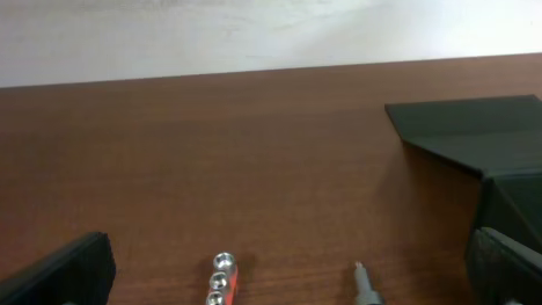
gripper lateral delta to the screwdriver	Right: 1.8 inches.
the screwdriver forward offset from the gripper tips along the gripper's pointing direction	3.7 inches.
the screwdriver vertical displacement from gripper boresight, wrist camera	Down: 5.5 inches.
